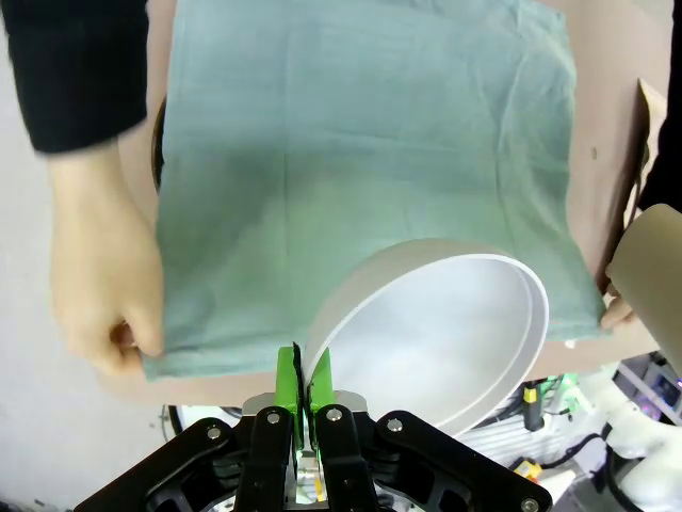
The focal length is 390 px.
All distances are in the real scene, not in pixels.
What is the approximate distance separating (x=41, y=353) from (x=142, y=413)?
1.713ft

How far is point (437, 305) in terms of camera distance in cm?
17.0

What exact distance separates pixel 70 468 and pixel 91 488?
0.604 ft

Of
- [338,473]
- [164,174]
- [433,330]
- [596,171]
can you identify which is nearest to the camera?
[338,473]

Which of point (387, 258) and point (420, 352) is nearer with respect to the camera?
point (387, 258)

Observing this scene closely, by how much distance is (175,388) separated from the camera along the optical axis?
0.421 metres

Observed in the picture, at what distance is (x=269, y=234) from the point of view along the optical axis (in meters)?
0.345

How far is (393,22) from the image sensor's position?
304 mm

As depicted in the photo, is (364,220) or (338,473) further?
(364,220)

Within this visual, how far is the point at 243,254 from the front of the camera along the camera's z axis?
0.341m

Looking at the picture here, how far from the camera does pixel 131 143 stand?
1.018 ft

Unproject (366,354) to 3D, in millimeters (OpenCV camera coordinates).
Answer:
(15, 42, 175)

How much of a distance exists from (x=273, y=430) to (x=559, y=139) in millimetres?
447

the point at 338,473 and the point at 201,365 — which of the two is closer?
the point at 338,473

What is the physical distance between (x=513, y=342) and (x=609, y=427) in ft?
2.680

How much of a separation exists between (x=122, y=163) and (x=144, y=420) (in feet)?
5.136

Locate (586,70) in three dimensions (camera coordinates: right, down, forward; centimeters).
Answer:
(31.1, -23.7, 36.0)

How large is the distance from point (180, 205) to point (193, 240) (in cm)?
3.3

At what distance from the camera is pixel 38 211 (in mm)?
1067

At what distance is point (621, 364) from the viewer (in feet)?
6.925

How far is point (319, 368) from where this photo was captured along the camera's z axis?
12.9 cm

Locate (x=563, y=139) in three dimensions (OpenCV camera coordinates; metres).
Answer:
(0.273, -0.148, 0.386)

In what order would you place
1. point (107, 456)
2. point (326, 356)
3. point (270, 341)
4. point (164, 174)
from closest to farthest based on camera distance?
point (326, 356)
point (164, 174)
point (270, 341)
point (107, 456)
